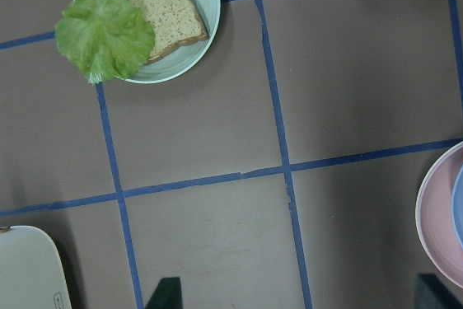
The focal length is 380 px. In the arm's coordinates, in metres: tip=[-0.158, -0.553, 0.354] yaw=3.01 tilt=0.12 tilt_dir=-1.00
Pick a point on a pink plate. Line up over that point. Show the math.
Pink plate: at (440, 242)
Going straight down, the gripper lands at: (298, 182)
Error right in the picture ~ 0.184 m
Error up in the picture ~ -0.079 m
Picture right, in the arm's axes = (cos(yaw), sin(yaw)) = (cos(3.01), sin(3.01)) = (-0.991, 0.131)
Picture up, in the arm's axes = (-sin(yaw), cos(yaw)) = (-0.131, -0.991)
Move = error right * picture right + error up * picture up = 0.184 * (-0.991, 0.131) + (-0.079) * (-0.131, -0.991) = (-0.172, 0.102) m
Goal = tip + move = (-0.158, -0.553) + (-0.172, 0.102) = (-0.330, -0.451) m
Length of the move = sqrt((-0.172)**2 + 0.102**2) = 0.200 m
Lined up before the move (within 0.02 m)? 0.200 >= 0.02, so no
